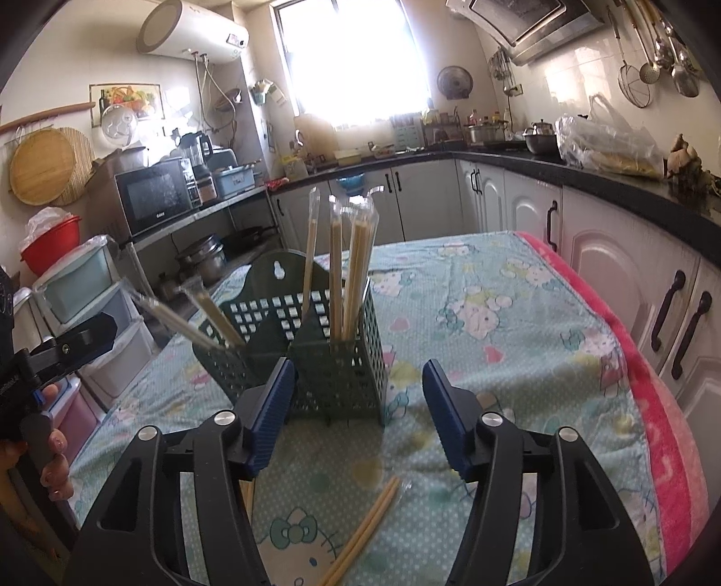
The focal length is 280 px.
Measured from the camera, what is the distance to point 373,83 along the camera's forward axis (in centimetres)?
180.9

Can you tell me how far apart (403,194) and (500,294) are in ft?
4.69

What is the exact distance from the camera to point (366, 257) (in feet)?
0.60

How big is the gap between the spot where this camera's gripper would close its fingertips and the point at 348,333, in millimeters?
82

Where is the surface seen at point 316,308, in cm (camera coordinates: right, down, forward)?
(-4.4, 1.2, 27.9)

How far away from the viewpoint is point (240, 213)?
6.075ft

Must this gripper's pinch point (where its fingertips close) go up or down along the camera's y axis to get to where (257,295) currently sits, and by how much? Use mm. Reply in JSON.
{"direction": "up", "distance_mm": 38}

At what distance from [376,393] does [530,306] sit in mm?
264

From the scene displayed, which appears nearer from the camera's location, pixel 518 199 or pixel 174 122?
pixel 518 199

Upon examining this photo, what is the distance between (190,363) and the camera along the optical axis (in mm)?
411

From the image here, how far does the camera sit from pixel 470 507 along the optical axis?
0.496ft

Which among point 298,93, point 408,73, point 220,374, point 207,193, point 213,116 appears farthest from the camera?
point 298,93

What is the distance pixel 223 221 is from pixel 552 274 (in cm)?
200.8

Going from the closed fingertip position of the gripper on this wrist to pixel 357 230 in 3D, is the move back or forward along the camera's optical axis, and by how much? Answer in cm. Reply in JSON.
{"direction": "forward", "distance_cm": 4.1}

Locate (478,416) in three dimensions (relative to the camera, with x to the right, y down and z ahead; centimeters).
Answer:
(3.9, 3.9, 7.9)

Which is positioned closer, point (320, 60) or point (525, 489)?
point (525, 489)

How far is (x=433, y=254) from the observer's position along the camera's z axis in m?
0.57

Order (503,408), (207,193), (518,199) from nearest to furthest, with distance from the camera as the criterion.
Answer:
(503,408), (518,199), (207,193)

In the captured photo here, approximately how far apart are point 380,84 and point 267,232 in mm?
1549

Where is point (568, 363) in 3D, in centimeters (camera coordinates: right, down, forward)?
(22.1, 7.1, 22.4)

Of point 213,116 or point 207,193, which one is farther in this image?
point 213,116

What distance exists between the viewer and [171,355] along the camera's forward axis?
44.5cm

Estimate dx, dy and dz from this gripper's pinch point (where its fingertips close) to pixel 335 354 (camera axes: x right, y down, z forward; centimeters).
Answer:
(-2.0, 0.9, 8.6)

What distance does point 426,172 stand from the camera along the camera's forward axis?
157.1cm

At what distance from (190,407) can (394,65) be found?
100.61 inches

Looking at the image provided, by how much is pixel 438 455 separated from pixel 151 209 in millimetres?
1210

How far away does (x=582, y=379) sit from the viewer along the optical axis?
20.5cm
